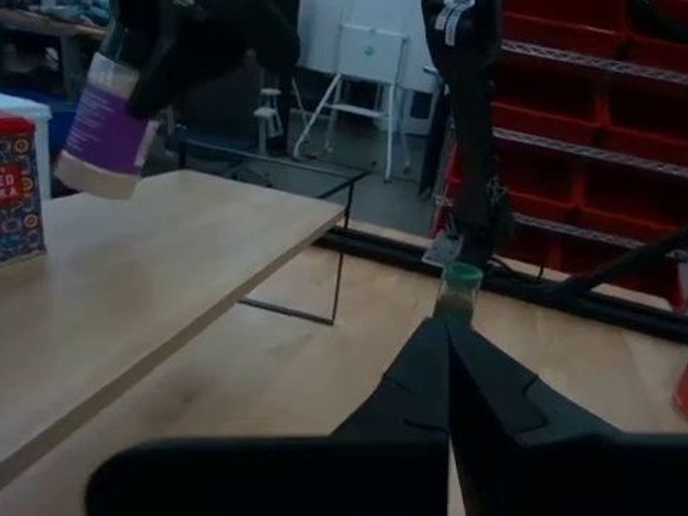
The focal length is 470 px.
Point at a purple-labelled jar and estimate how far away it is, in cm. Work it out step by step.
Position in the image: (105, 122)
Edges: (92, 192), (133, 67)
Apparent span = √((133 − 92)² + (192 − 67)²) = 132 px
Physical span ≈ 8.9 cm
Depth = focal length × physical span ÷ apparent span = 470 × 8.9 ÷ 132 = 31.7 cm
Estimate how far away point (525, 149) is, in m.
2.138
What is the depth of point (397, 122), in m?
5.035
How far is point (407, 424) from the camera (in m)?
0.061
